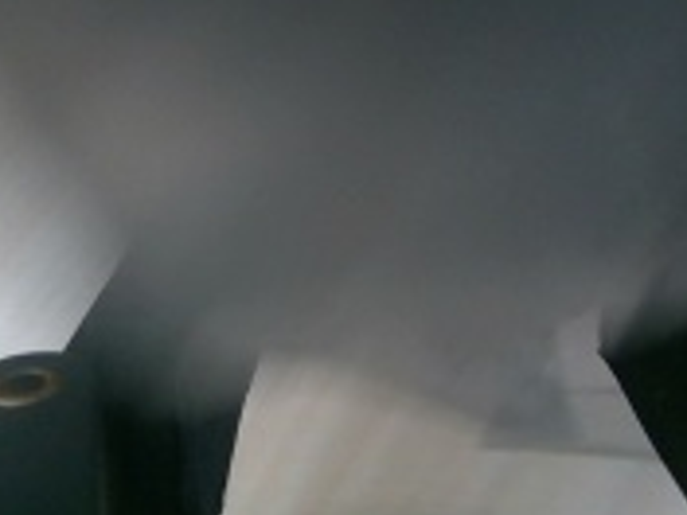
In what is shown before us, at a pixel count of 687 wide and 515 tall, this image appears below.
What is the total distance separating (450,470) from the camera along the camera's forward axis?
0.284 m

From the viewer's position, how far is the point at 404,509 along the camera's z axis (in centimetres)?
28.2

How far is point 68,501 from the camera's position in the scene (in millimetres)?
59

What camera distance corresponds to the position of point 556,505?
0.943 ft

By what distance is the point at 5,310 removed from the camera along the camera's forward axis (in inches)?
10.71

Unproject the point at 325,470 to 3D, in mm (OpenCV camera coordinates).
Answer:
(-6, 68, 280)

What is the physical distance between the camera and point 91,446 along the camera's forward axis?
6.5 cm

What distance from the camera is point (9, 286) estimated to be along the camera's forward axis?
0.894ft

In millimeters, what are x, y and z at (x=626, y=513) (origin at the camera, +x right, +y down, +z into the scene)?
(94, 85, 290)

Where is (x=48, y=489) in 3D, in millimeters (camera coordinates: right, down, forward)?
(-21, 16, 60)

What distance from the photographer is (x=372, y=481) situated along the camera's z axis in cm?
28.2

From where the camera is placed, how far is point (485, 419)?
0.937 feet
